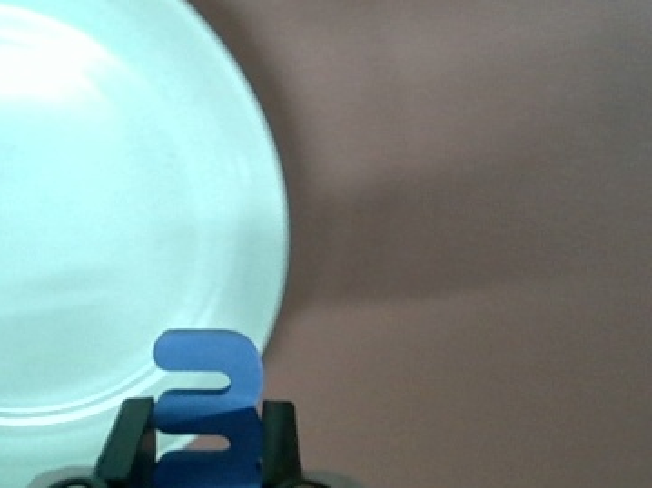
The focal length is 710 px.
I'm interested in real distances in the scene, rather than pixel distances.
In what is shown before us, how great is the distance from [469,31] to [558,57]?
0.100 ft

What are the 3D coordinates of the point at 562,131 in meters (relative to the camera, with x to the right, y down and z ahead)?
(0.078, -0.038, 0.240)

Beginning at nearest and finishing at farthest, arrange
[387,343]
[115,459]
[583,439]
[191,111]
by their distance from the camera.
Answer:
[115,459] → [191,111] → [387,343] → [583,439]

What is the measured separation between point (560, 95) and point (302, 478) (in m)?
0.162

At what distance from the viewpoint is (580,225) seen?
9.94 inches

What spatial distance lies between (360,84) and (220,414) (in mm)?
120

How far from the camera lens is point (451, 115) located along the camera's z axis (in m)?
0.235

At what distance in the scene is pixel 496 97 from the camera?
0.234 metres

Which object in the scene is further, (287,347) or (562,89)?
(287,347)

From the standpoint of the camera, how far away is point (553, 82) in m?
0.234

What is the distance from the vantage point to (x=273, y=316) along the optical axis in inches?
8.83

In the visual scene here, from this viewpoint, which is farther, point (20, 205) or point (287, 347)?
point (287, 347)

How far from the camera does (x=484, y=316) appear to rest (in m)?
0.262

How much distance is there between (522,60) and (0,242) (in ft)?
0.606

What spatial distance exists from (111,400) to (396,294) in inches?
4.30

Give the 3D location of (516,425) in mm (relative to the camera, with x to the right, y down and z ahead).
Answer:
(71, 68, 279)

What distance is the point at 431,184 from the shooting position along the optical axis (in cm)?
24.3

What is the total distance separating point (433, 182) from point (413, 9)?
58 mm

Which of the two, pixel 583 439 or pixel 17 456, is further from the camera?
pixel 583 439

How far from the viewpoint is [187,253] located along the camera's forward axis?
0.238m

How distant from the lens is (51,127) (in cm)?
22.1

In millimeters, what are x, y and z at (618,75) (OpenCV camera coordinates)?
(94, -55, 235)

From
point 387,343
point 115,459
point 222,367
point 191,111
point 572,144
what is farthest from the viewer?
point 387,343
